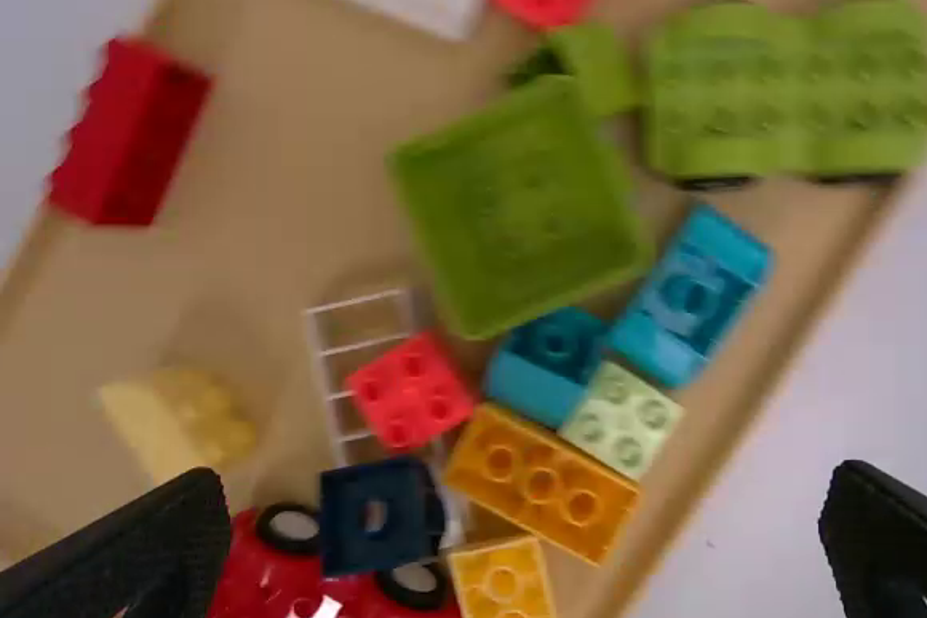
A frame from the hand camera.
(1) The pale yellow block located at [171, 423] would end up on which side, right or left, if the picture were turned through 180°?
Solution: Right.
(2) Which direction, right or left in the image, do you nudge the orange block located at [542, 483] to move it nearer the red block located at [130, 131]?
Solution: Left.
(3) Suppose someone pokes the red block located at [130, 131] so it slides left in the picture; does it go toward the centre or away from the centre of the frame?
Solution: Away from the centre.
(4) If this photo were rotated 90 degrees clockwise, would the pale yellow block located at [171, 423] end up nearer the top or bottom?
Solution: Top.
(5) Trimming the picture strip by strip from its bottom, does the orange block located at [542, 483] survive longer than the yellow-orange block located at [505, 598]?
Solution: Yes.
